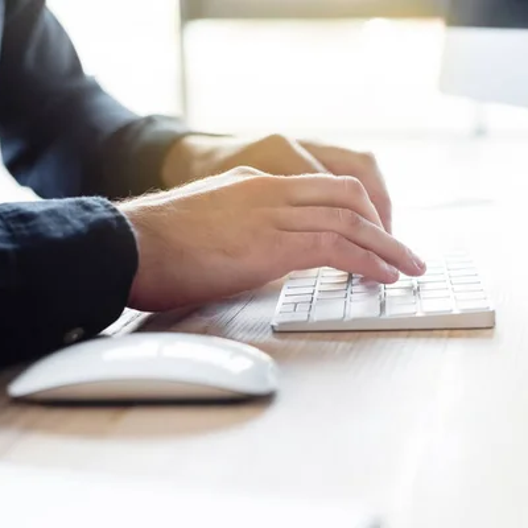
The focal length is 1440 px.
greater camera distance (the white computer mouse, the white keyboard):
The white keyboard.
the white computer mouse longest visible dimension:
5 inches.
